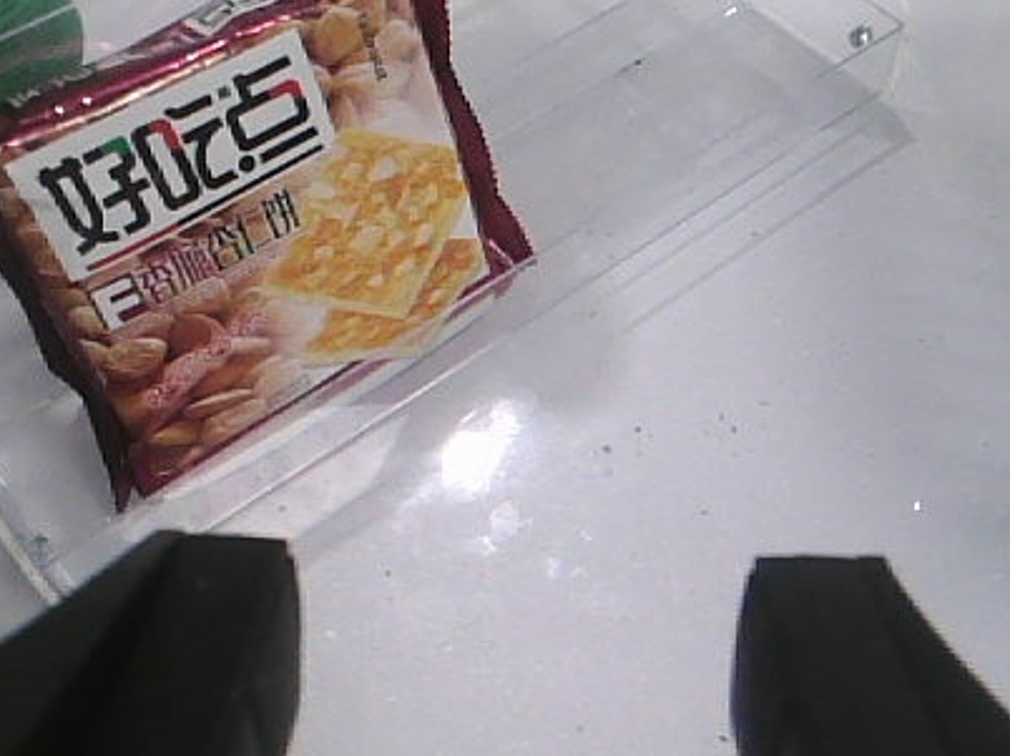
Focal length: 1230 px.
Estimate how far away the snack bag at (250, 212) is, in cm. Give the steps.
Physical span ≈ 13.6 cm
Edge pixels: (30, 321), (467, 105)
Span in pixels = √((467 − 30)² + (321 − 105)²) = 487 px
Distance = focal length × physical span ÷ span in pixels = 1230 × 13.6 ÷ 487 = 34.3 cm
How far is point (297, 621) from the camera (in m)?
0.12
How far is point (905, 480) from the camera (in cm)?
37.6
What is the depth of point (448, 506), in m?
0.37
